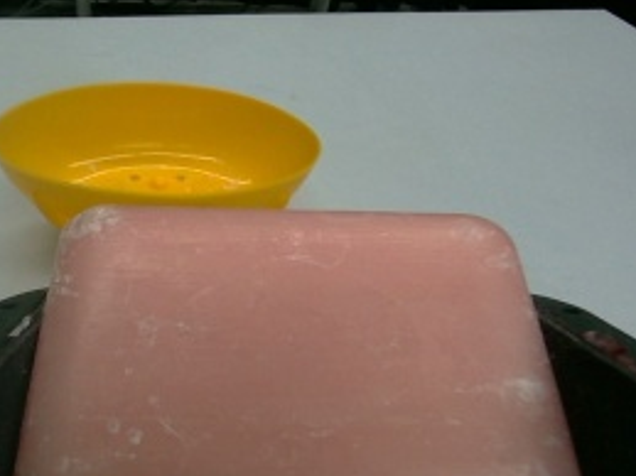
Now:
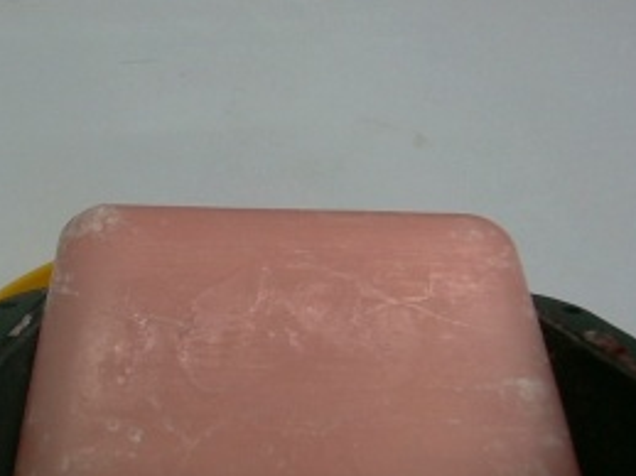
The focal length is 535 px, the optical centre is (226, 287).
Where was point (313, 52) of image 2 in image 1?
[220, 51]
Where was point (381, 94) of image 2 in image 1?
[268, 73]
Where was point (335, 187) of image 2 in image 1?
hidden
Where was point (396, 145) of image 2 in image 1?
[277, 99]
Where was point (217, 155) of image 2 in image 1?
hidden
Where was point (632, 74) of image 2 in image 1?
[443, 66]
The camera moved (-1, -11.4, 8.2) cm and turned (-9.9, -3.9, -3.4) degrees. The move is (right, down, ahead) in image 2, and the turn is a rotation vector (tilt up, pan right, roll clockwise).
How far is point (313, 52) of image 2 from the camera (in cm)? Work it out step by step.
In image 1: (220, 51)
Lens distortion: small
Corrected for the turn = (220, 51) rotated by (9.9, 3.9, 3.4) degrees = (276, -69)
Shift in y = -69 - 52 = -121 px
Pixels from centre = -69 - 287 = -356 px
Depth = (focal length · move down - pixels from centre · move ahead) / shift = (535 · (-11.4) - (-356) · 8.2) / (-121) = (-6099 - (-2919.2)) / (-121) = -3179.8 / (-121) = 26.3 cm
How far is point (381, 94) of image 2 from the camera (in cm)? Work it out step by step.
In image 1: (268, 73)
Lens distortion: small
Corrected for the turn = (268, 73) rotated by (9.9, 3.9, 3.4) degrees = (327, -42)
Shift in y = -42 - 94 = -136 px
Pixels from centre = -42 - 287 = -329 px
Depth = (focal length · move down - pixels from centre · move ahead) / shift = (535 · (-11.4) - (-329) · 8.2) / (-136) = (-6099 - (-2697.8)) / (-136) = -3401.2 / (-136) = 25.0 cm
